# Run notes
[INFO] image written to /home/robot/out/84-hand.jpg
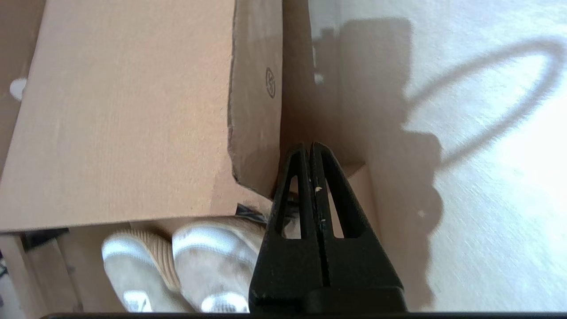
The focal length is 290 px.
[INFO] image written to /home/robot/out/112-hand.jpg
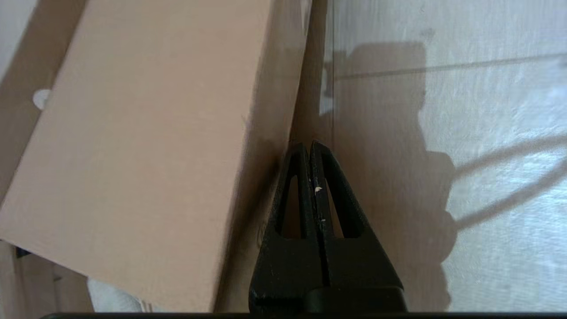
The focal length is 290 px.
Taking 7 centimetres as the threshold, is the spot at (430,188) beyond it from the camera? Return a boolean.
True
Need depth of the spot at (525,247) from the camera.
~14.8 centimetres.
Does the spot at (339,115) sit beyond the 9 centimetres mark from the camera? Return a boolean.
True
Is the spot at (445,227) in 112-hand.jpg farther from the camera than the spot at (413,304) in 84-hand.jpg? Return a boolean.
False
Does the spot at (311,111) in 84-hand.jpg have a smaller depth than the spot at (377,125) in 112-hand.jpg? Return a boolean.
False
